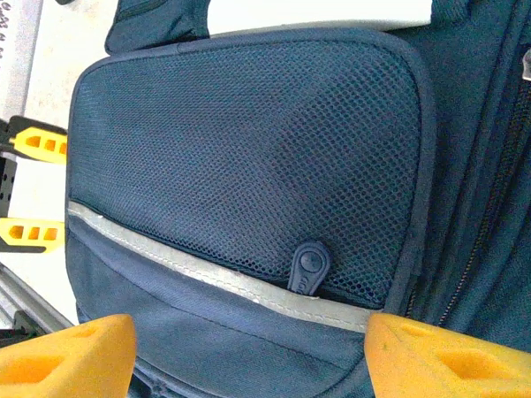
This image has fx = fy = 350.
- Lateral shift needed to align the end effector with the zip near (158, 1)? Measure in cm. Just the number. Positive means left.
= +5.5
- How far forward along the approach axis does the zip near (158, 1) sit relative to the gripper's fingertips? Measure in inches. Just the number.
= 6.9
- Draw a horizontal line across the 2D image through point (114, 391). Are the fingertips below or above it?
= above
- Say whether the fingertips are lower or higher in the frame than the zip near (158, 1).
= lower
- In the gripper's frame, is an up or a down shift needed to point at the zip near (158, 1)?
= up
